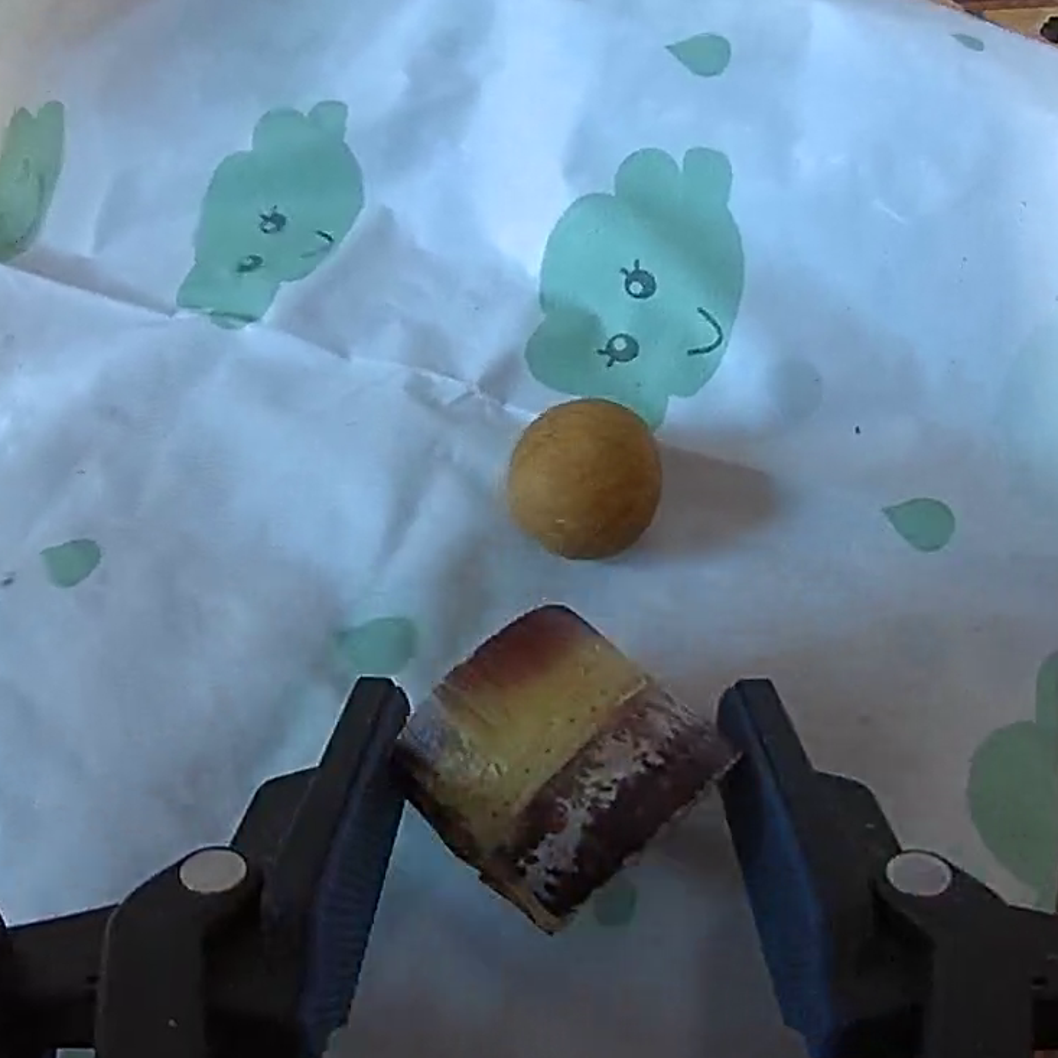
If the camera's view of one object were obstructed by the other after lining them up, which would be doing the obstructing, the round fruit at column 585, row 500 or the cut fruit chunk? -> the cut fruit chunk
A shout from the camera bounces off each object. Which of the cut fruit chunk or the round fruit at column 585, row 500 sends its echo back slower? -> the round fruit
